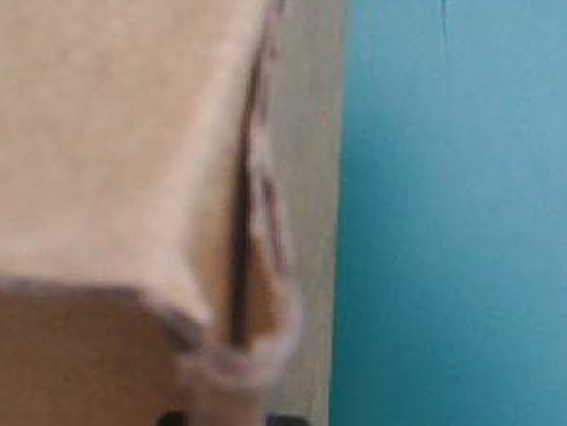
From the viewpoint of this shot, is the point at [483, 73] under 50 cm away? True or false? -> True.
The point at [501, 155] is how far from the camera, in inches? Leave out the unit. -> 9.3
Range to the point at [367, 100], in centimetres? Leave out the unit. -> 24.2
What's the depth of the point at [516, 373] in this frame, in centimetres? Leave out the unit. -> 23.2
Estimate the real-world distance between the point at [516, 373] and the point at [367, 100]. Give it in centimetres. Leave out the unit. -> 7.7
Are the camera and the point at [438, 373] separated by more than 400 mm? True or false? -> False.
